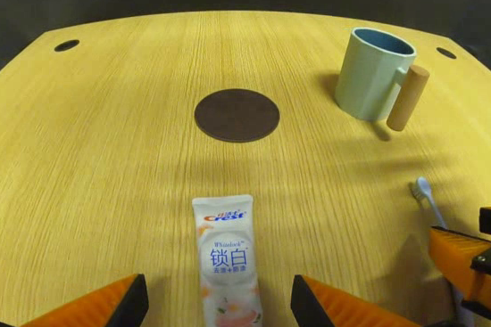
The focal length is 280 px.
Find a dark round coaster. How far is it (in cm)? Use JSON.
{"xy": [237, 115], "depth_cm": 31.1}
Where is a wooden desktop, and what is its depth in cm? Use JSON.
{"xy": [78, 171], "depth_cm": 26.4}
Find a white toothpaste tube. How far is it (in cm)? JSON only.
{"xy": [228, 282], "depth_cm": 17.3}
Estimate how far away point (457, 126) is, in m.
0.298
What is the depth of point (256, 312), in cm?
16.0
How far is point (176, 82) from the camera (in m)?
0.362
